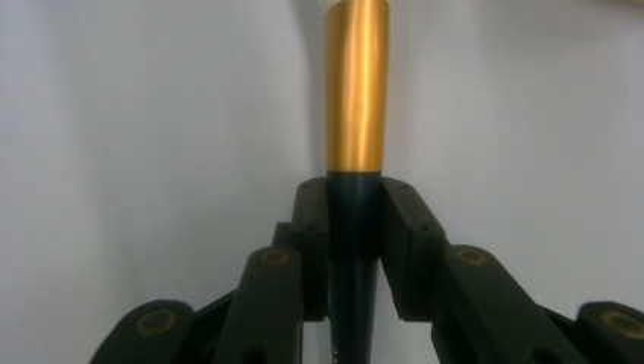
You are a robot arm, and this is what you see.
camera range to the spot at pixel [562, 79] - 12.5 centimeters.
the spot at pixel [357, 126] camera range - 8.7 centimeters.
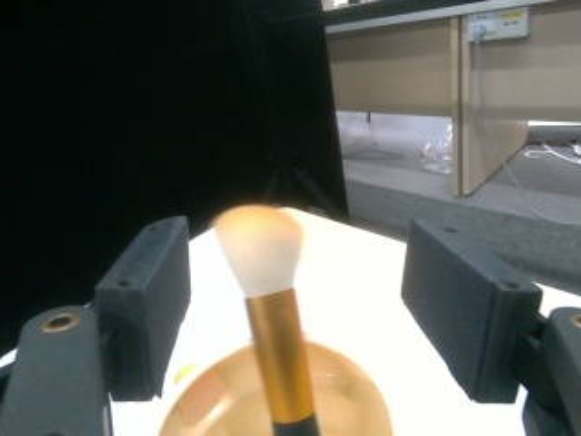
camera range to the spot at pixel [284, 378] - 13.0 centimeters.
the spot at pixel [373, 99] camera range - 184.5 centimeters.
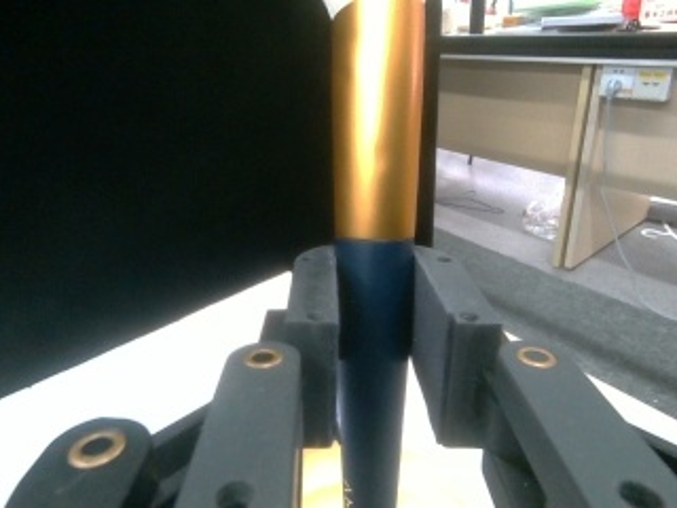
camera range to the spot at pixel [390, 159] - 8.5 centimeters.
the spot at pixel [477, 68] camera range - 173.6 centimeters.
